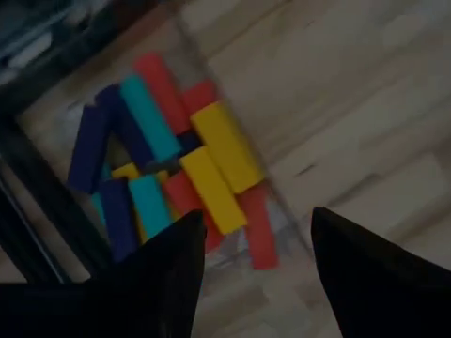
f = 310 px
Input: How distant is the teal block @ (144,109) from the red bar @ (253,197) in cm? Answer in JSON.
Output: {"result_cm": 12}
Input: how long the yellow block @ (200,168) in real life
Measure in cm. Answer in JSON.
Output: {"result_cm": 7}
Input: In this picture, how far from the camera is the teal block @ (144,109) in cm? Answer in JSON.
Output: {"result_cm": 26}
Input: the yellow block @ (200,168) broader than 1 centimetre
Answer in JSON.
Output: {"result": true}
Input: will need to grip the teal block @ (144,109), how wide is it
Measure in cm. Answer in JSON.
Output: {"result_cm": 2}
Input: The teal block @ (144,109) length in cm? Answer in JSON.
Output: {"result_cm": 8}
Input: i need the depth for the red bar @ (253,197)
Measure in cm. Answer in JSON.
Output: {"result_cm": 27}
